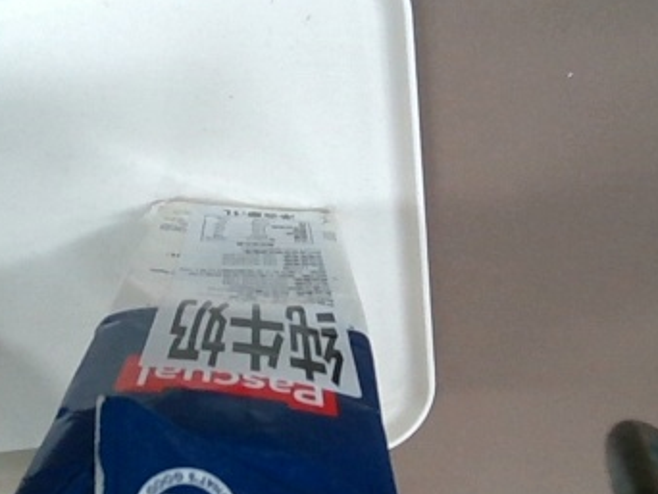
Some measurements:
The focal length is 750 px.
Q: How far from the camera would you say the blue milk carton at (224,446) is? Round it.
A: 13 centimeters
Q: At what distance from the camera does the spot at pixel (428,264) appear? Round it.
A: 31 centimeters
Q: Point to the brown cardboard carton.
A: Brown cardboard carton not found
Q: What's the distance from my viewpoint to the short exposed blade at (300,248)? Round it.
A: Not in frame
